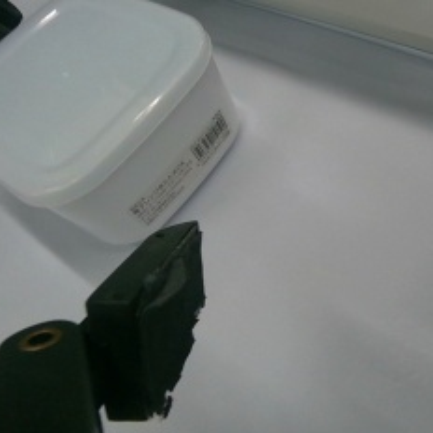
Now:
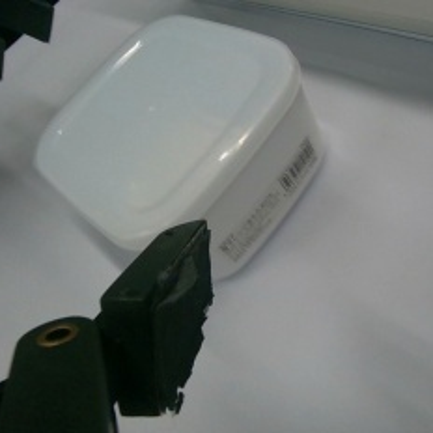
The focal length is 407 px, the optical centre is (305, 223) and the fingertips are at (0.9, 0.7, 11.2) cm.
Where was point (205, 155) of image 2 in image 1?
[114, 119]
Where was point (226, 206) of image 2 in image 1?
[136, 168]
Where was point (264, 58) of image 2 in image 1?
[176, 31]
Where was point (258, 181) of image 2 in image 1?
[169, 148]
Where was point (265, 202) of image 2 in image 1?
[177, 169]
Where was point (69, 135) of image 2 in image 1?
out of view
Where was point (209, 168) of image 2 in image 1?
[118, 132]
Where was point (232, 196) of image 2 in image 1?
[142, 160]
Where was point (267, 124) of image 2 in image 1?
[178, 92]
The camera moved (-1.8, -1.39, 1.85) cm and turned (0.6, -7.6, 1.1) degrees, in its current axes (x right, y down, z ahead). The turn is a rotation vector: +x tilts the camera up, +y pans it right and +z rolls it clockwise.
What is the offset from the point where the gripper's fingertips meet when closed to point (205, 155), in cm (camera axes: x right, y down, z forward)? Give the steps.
Match in image 1: (114, 119)
Lens distortion: small
Corrected for the turn = (114, 119) rotated by (-0.6, 7.6, -1.1) degrees = (175, 132)
Parallax in x = 175 - 205 = -30 px
Pixels from centre = 175 - 305 = -130 px
Depth = (focal length · move right - pixels from centre · move ahead) / parallax = (407 · (-1.8) - (-130) · 1.85) / (-30) = (-732.6 - (-240.5)) / (-30) = -492.1 / (-30) = 16.4 cm
Right of the camera = (x - centre x) · depth / focal length = (205 - 305) · 16.4 / 407 = -4.0 cm
Down from the camera = (y - centre y) · depth / focal length = (155 - 223) · 16.4 / 407 = -2.7 cm
From the fingertips = (right, down, depth) - fingertips = (-4.0, -2.7, 16.4) - (0.9, 0.7, 11.2) = (-4.9, -3.4, 5.2) cm
Between the fingers? no
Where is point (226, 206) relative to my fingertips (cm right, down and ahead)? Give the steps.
Match in image 1: (136, 168)
Lens distortion: small
Corrected for the turn = (136, 168) rotated by (-0.6, 7.6, -1.1) degrees = (196, 177)
Parallax in x = 196 - 226 = -30 px
Pixels from centre = 196 - 305 = -109 px
Depth = (focal length · move right - pixels from centre · move ahead) / parallax = (407 · (-1.8) - (-109) · 1.85) / (-30) = (-732.6 - (-201.65)) / (-30) = -530.95 / (-30) = 17.7 cm
Right of the camera = (x - centre x) · depth / focal length = (226 - 305) · 17.7 / 407 = -3.4 cm
Down from the camera = (y - centre y) · depth / focal length = (206 - 223) · 17.7 / 407 = -0.7 cm
From the fingertips = (right, down, depth) - fingertips = (-3.4, -0.7, 17.7) - (0.9, 0.7, 11.2) = (-4.3, -1.4, 6.5) cm
Between the fingers? no
